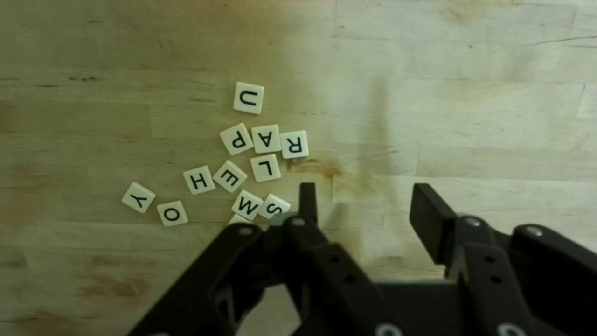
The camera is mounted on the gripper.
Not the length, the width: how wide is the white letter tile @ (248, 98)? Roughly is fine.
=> 2 cm
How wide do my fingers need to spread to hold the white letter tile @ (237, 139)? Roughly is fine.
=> 2 cm
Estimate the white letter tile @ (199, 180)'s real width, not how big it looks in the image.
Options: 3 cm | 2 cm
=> 2 cm
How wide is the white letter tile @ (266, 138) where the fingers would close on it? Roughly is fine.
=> 2 cm
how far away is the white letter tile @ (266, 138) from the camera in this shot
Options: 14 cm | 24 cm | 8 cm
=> 24 cm
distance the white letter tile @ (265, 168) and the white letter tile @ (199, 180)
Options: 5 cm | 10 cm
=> 5 cm
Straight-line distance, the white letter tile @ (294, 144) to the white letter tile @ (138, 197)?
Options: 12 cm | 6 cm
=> 12 cm
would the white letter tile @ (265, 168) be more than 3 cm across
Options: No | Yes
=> No
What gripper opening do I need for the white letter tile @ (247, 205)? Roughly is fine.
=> 2 cm
